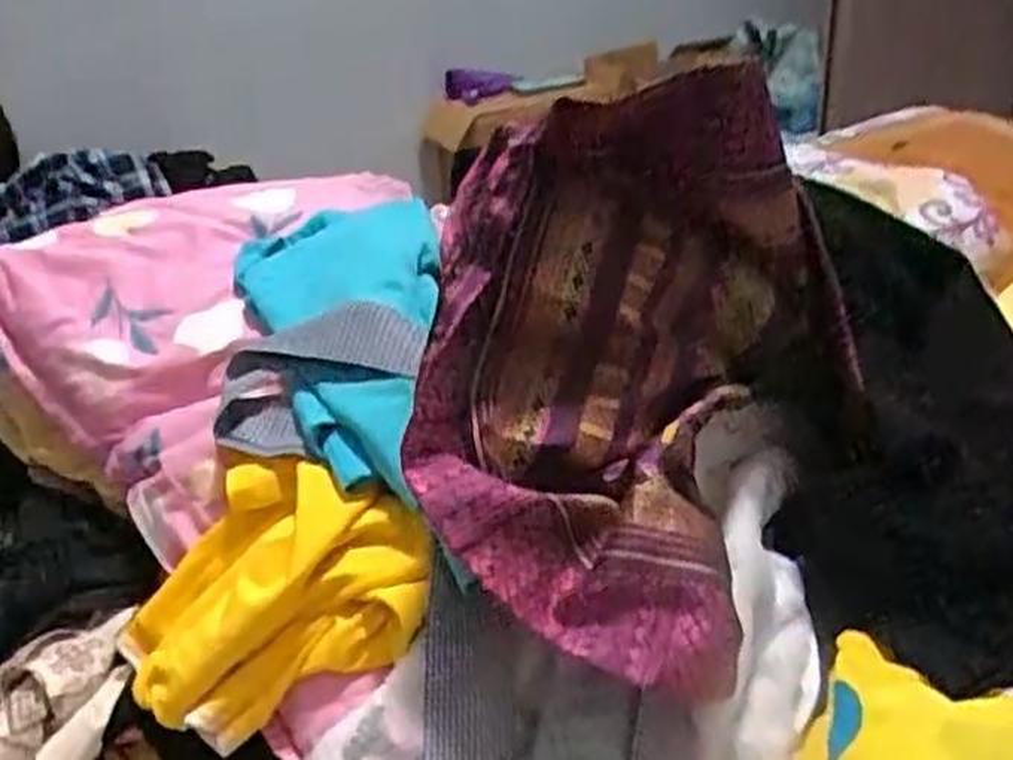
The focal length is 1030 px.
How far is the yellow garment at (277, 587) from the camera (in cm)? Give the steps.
Edge pixels: (380, 490), (216, 751)
Physical size ≈ 17.9 cm
Size in pixels = sqrt((380 - 216)^2 + (751 - 490)^2) = 308 px
Depth = focal length * physical size / size in pixels = 1030 * 17.9 / 308 = 59.9 cm
